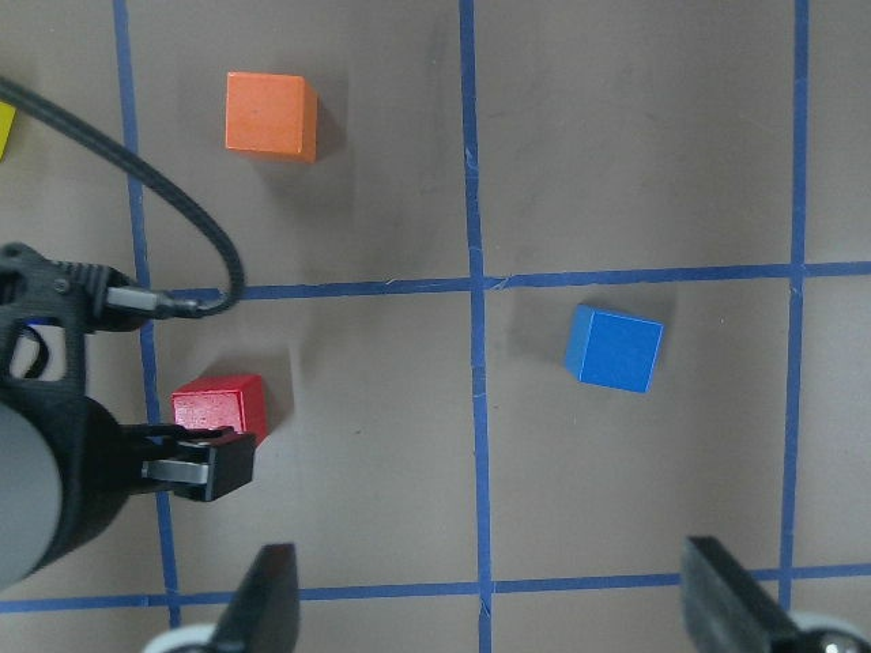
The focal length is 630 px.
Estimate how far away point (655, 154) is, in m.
0.455
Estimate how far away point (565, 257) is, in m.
0.464
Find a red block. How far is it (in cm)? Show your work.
Pixel: (212, 402)
Opposite edges: (174, 414), (265, 408)
Size in the image = √((265 - 174)² + (414 - 408)²) = 91 px
True size ≈ 6.3 cm
Distance = focal length · true size / size in the image = 630 · 6.3 / 91 = 43.6 cm
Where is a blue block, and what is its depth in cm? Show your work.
Pixel: (613, 350)
Opposite edges: (570, 341), (655, 359)
Size in the image = √((655 - 570)² + (359 - 341)²) = 87 px
True size ≈ 6.0 cm
Distance = focal length · true size / size in the image = 630 · 6.0 / 87 = 43.4 cm
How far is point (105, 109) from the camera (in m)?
0.449
